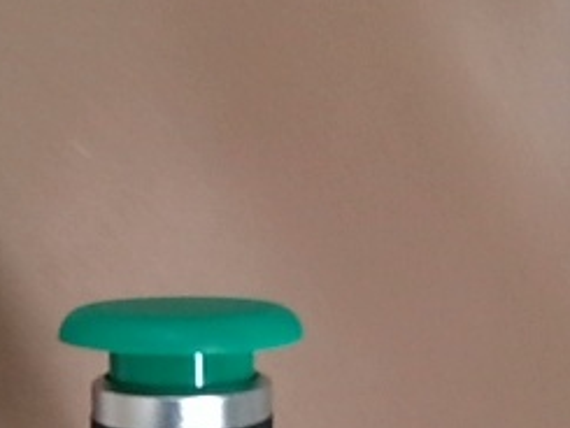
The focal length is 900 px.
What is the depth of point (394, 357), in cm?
35.6
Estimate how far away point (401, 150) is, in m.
0.354
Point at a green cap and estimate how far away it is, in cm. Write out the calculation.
Pixel: (189, 343)
Endpoints: (73, 345), (287, 345)
Apparent size = 287 − 73 = 214 px
Physical size ≈ 3.4 cm
Depth = focal length × physical size ÷ apparent size = 900 × 3.4 ÷ 214 = 14.3 cm
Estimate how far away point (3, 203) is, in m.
0.313
